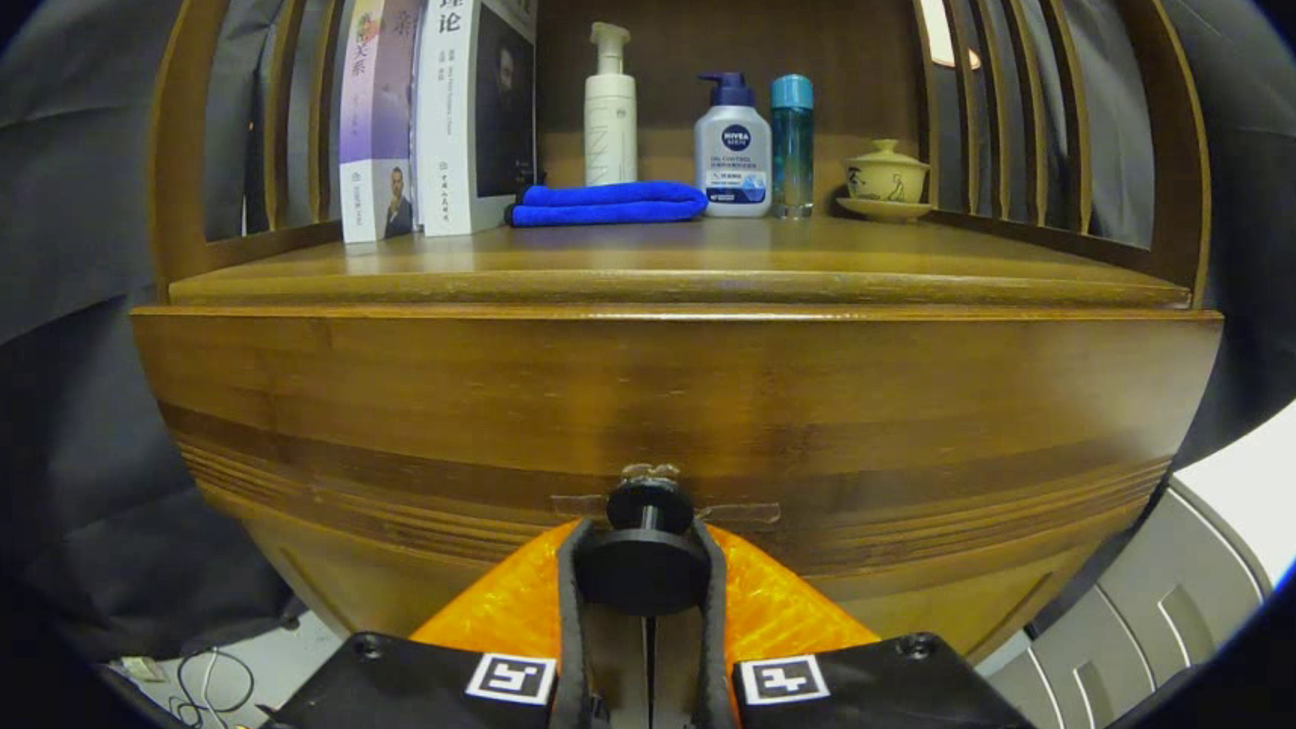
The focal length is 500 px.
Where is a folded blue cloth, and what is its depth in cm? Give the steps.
Position in the image: (608, 204)
Opposite edges: (514, 207), (706, 200)
Span in the image = √((706 − 514)² + (207 − 200)²) = 192 px
Physical span ≈ 13.2 cm
Distance = focal length × physical span / span in the image = 500 × 13.2 / 192 = 34.4 cm
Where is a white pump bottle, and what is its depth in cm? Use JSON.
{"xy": [610, 109], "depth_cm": 35.3}
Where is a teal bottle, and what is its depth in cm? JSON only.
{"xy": [793, 144], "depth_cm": 37.0}
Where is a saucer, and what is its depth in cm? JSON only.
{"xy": [883, 209], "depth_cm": 37.9}
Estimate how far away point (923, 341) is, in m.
0.143
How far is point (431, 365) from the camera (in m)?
0.157
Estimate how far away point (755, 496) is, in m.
0.158
